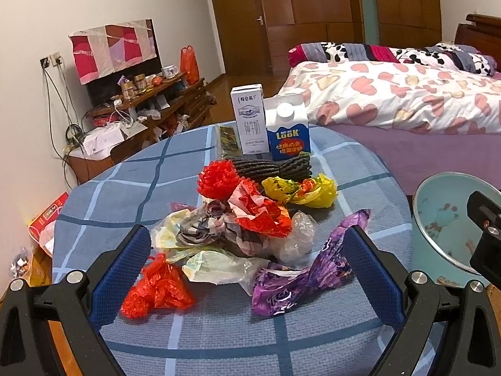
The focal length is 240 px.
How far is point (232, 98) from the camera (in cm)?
41.6
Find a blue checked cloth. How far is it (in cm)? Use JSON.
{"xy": [212, 357], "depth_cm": 16.1}
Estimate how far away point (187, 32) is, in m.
2.854
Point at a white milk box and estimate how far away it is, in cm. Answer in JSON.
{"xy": [247, 98], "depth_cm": 41.4}
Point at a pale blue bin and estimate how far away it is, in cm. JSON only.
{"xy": [446, 237], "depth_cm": 34.8}
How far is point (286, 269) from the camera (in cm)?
22.1
